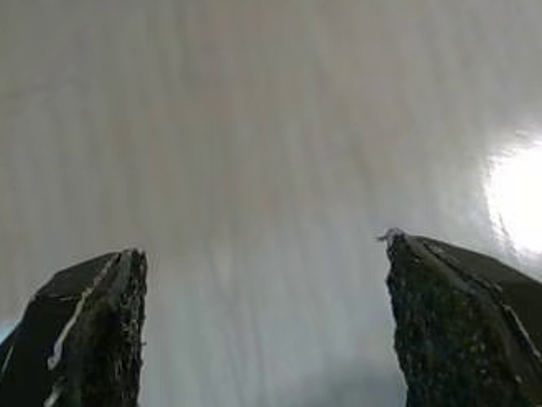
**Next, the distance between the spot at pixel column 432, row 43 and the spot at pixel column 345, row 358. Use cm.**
30.8 cm

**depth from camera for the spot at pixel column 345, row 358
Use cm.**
65.1 cm

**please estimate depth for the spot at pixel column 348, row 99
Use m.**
0.650 m

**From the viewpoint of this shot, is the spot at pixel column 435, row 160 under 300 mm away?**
No

